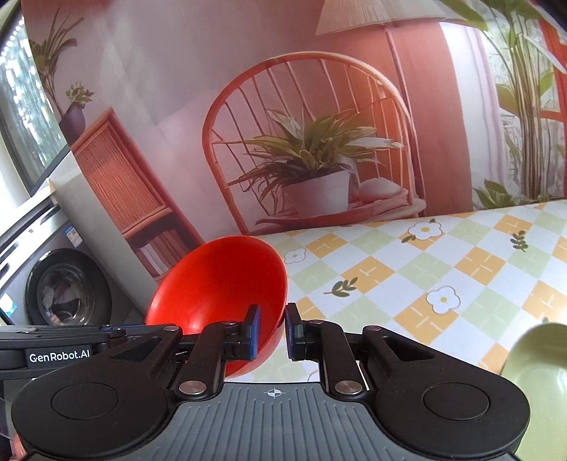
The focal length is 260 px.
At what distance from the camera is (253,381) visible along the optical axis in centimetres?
28.1

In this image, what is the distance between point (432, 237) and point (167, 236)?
0.620 metres

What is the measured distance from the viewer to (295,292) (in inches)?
14.98

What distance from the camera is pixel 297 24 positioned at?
1.055 feet

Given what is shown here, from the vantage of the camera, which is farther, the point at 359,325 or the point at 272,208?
the point at 272,208

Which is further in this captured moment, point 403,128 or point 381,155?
point 381,155

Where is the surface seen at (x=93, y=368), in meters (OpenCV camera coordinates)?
(-0.048, 0.033, 0.055)

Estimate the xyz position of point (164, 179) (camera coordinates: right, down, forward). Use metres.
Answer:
(-0.246, -0.157, 0.570)

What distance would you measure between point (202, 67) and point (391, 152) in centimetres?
38.6

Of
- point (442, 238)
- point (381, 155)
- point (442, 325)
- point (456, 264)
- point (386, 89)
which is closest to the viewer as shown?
point (442, 325)

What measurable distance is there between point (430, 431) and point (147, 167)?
644 millimetres

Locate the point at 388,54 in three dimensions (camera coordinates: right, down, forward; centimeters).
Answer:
(19.8, -32.3, 32.5)

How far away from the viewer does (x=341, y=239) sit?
44.1cm

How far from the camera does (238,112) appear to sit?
1.460 ft

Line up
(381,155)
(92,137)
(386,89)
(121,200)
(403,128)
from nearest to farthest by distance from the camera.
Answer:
(386,89)
(403,128)
(381,155)
(92,137)
(121,200)

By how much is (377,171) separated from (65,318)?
150.5cm

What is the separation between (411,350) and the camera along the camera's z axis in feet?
0.240

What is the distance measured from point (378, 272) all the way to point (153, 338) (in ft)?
1.052

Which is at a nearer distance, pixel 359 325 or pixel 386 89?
pixel 359 325

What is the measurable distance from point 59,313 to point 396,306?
1.505 metres

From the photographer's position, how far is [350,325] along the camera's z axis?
29.4 centimetres

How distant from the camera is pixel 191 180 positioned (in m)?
0.562

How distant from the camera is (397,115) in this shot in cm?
39.5
